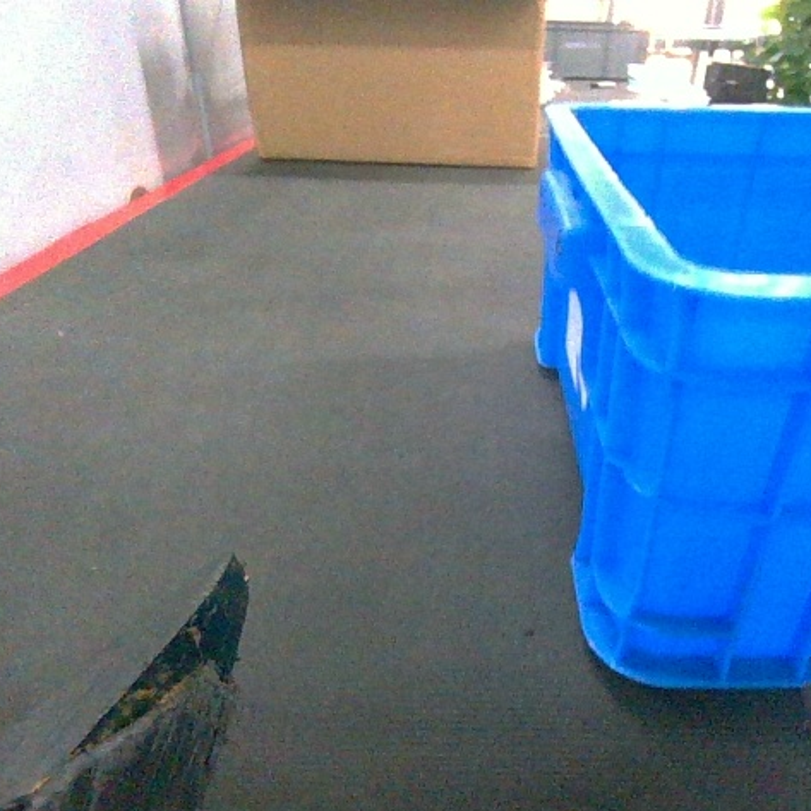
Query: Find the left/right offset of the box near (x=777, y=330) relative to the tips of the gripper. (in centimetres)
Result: Estimate: 7.0 cm right.
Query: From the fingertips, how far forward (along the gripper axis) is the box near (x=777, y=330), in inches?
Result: 3.8 in.
